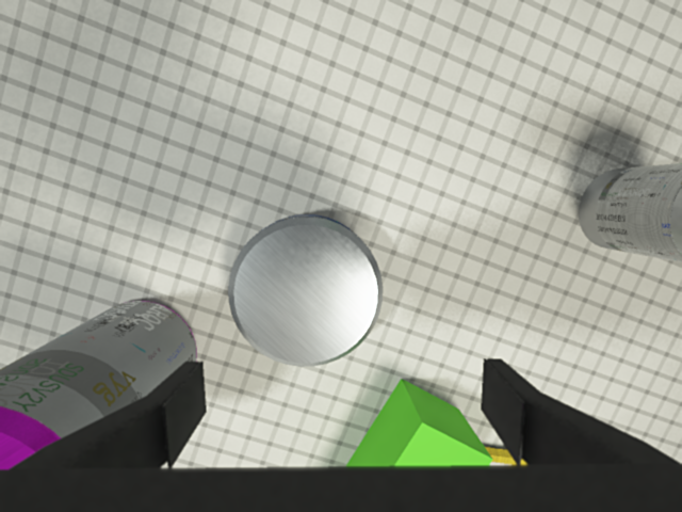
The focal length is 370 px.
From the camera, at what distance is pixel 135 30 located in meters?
0.206

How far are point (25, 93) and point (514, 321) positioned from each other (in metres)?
0.324

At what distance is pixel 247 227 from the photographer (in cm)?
22.7

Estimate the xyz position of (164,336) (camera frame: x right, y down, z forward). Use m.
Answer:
(-0.095, 0.044, 0.201)

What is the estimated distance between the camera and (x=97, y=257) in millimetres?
224

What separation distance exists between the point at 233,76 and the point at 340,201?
9.3 cm

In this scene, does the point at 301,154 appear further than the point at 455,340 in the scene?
No

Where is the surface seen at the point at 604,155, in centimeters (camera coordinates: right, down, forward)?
(16.7, -6.4, 23.6)

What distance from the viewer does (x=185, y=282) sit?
0.230 metres

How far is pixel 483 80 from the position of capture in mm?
223

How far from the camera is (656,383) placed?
0.265 meters

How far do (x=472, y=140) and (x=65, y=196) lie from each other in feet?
0.802

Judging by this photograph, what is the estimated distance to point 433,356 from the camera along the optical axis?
250mm

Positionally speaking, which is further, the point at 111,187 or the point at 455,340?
the point at 455,340

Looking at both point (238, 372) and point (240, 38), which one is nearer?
point (240, 38)

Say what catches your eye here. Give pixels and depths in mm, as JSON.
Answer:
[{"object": "block", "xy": [419, 433], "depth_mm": 202}, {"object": "can", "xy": [305, 290], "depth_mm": 200}]

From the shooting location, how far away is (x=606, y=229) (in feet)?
0.722

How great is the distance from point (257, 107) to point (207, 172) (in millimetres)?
48
